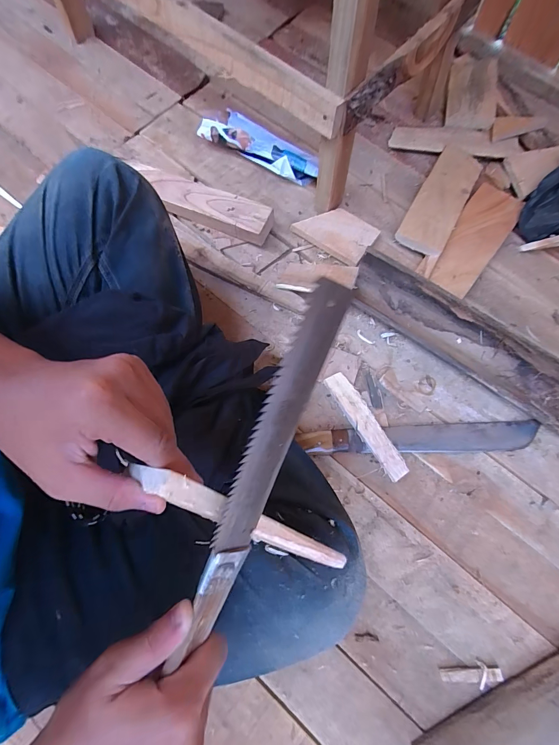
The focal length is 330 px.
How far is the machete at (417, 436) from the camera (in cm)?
49.8
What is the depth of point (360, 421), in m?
0.488
